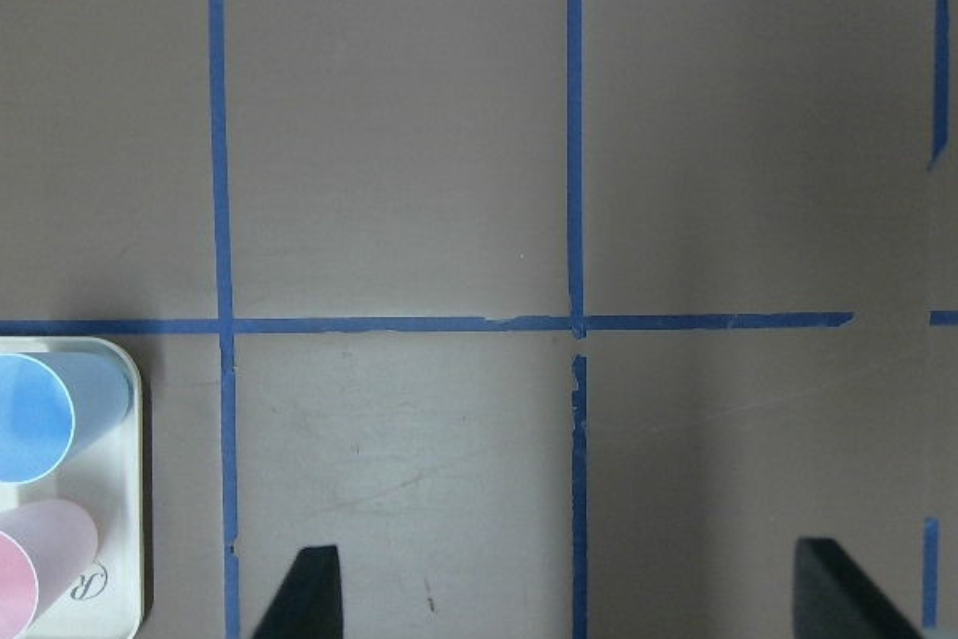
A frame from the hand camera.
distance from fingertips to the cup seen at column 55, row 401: 42.2 cm.
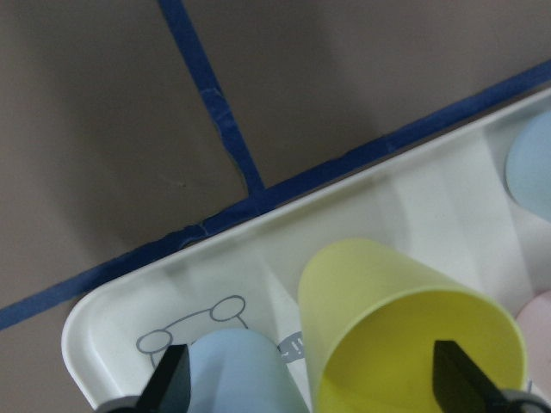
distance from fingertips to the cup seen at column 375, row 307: 4.2 cm.
